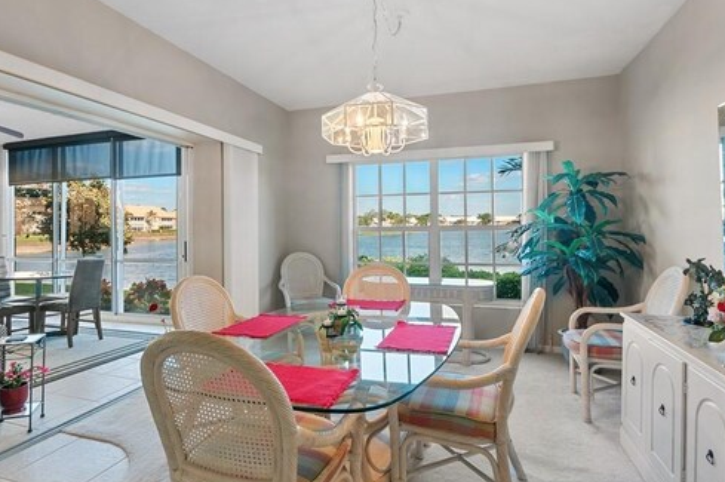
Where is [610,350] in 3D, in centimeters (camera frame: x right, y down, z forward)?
(163, 72, 298)

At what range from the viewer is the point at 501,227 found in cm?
464

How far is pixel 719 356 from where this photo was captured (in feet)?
5.63

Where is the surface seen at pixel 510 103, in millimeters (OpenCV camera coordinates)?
(1517, -1434, 4395)

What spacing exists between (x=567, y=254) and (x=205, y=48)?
3.47 metres

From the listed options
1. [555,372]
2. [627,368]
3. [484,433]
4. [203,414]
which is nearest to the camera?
[203,414]

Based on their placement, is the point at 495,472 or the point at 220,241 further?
the point at 220,241

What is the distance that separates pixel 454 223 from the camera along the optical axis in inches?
188

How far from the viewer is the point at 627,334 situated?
250 centimetres

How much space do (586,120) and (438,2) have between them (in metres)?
2.36

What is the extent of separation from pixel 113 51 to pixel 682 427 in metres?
3.57

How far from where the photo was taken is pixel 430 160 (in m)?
4.76

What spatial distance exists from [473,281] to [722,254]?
2.24m

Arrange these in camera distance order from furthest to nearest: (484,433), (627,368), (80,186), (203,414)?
(80,186) > (627,368) > (484,433) > (203,414)

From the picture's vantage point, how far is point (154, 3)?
8.20 ft

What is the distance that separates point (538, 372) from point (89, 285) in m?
4.71

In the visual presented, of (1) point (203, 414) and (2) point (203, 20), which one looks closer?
(1) point (203, 414)

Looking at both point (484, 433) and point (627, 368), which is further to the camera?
point (627, 368)

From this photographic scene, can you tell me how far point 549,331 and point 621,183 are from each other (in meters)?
1.60

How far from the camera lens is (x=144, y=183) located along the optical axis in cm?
571

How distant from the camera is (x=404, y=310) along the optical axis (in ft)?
9.05

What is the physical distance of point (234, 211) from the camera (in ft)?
12.9

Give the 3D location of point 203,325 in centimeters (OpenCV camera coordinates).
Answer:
(-94, 49, 248)
